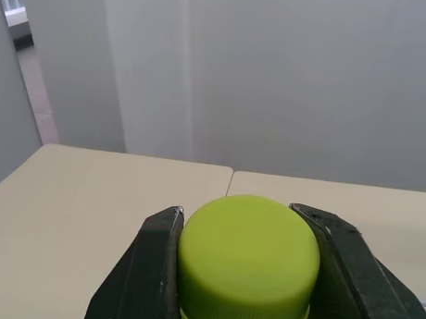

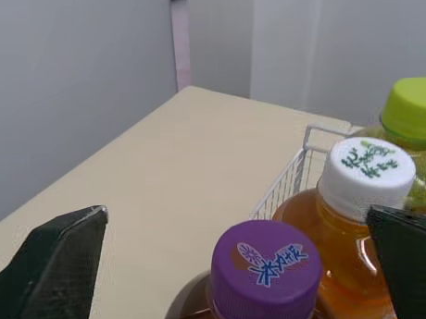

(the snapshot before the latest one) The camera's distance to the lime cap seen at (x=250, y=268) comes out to 7.1 cm.
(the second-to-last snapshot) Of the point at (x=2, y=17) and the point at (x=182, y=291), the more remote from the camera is the point at (x=2, y=17).
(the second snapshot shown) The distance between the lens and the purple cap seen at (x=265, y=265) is 9.1 cm.
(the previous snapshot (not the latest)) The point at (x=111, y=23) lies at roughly 70.8 cm from the camera.
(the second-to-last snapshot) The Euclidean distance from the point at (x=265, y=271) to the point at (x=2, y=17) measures 87.9 cm.
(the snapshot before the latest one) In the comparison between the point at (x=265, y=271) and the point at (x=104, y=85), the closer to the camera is the point at (x=265, y=271).
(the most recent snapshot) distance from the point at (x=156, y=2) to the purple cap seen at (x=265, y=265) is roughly 91.9 cm
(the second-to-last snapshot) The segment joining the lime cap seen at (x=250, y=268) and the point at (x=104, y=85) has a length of 75.3 cm.
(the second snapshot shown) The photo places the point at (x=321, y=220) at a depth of 14.1 cm.
